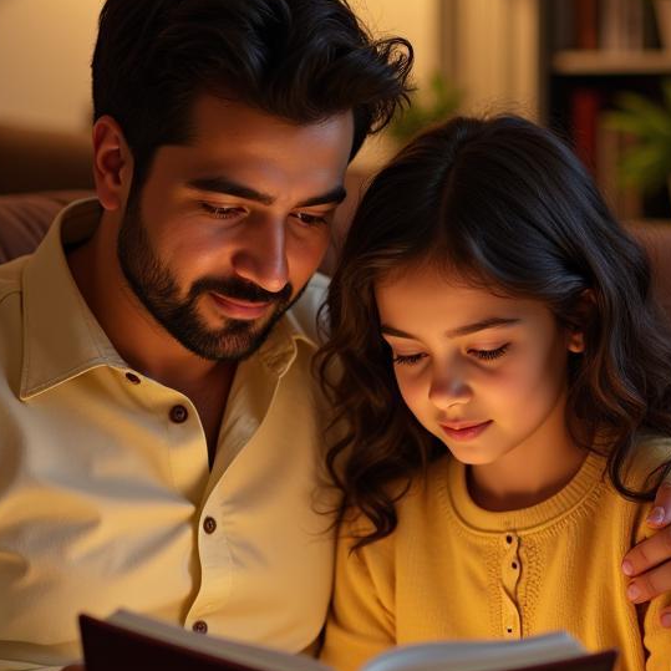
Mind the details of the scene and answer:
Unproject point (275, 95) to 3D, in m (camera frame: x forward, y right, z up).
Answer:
(1.57, -0.05, 0.22)

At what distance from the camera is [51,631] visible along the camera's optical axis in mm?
1537

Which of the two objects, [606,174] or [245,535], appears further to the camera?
[606,174]

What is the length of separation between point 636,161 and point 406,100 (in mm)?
1865

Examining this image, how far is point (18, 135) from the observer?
3289 millimetres

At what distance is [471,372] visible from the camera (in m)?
1.54

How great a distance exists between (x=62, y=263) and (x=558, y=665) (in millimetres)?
718

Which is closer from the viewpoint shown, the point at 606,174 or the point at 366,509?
the point at 366,509

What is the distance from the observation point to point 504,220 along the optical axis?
156 cm

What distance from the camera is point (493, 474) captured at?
1.67 meters

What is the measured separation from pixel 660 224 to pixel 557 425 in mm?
2201

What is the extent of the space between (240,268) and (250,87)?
6.5 inches

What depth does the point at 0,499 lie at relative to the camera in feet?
5.00

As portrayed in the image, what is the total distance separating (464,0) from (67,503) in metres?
2.74

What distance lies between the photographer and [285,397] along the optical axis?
1.72 meters

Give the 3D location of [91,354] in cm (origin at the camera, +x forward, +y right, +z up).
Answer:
(159, -23, -2)

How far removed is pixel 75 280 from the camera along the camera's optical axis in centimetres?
170

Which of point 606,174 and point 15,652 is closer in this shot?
point 15,652

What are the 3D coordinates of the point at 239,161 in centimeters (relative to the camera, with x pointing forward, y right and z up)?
(157, -9, 16)

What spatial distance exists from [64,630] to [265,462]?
26 centimetres

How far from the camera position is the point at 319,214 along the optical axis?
1.63 metres
